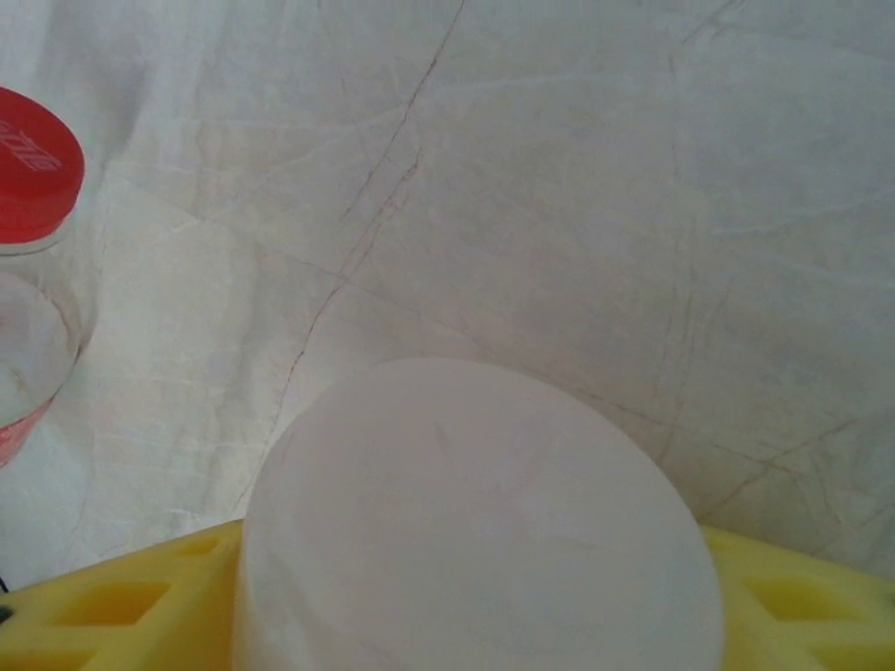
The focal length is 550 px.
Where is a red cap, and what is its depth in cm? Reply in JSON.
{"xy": [42, 157], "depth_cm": 10.8}
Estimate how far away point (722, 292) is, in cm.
7.9
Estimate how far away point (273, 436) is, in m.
0.138
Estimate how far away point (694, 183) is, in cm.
7.8
